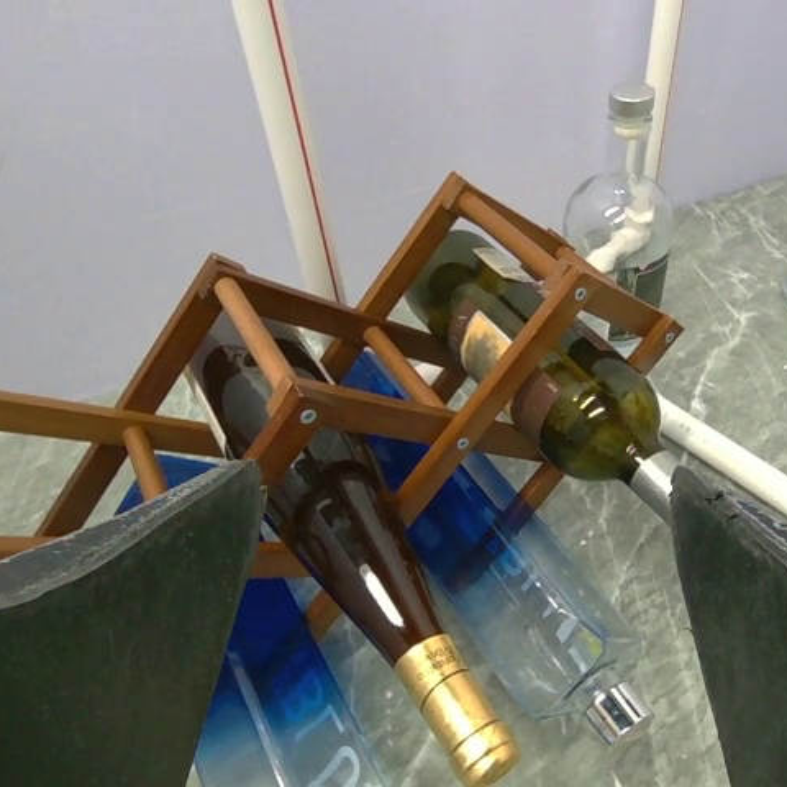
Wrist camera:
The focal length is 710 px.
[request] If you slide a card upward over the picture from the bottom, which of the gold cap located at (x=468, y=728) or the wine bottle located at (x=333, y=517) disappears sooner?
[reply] the gold cap
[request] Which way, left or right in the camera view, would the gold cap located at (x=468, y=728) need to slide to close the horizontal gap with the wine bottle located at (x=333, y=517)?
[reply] left
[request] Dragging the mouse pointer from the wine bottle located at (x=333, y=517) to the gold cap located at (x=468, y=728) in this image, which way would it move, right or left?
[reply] right
